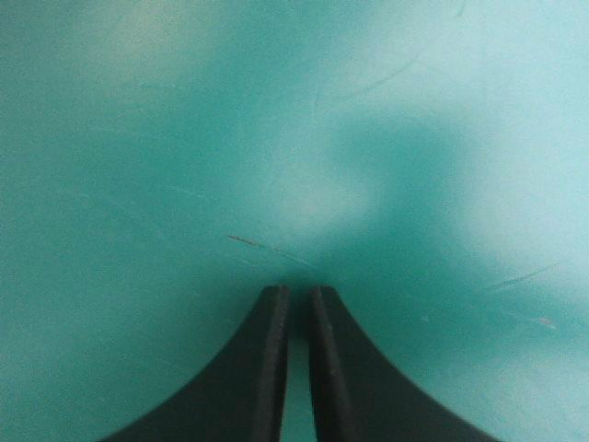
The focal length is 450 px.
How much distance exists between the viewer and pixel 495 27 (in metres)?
0.101

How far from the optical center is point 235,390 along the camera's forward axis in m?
0.072

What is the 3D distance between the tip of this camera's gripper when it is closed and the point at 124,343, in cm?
4.9

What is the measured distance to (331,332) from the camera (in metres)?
0.093

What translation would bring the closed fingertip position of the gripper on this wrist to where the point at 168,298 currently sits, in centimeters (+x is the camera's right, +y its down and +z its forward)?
(-3.5, -0.5, 0.1)

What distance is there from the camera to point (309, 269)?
0.115 meters

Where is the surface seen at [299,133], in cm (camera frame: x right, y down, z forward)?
(0.2, -1.6, 11.1)

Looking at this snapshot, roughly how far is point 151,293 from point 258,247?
0.108ft

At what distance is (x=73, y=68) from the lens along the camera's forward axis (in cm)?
11.9

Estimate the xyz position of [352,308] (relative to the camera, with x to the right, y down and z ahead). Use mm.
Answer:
(15, 27, 114)

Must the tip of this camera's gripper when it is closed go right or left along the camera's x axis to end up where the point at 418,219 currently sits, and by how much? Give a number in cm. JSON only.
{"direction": "right", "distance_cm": 2.8}

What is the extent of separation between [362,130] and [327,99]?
0.036 ft

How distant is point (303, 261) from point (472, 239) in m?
0.041

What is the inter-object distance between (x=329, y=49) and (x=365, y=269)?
0.054m

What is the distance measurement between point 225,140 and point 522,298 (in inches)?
3.16

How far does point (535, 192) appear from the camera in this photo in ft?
0.339

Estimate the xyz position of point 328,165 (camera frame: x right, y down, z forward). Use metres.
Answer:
(0.008, -0.008, 0.111)

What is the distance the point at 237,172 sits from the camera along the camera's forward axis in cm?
11.5

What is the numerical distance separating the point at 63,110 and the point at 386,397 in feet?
0.344

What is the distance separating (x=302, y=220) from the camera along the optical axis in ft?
0.373

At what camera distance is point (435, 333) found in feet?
0.366

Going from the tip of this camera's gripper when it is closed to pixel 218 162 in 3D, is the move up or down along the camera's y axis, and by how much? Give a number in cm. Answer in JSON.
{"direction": "up", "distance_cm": 4.2}
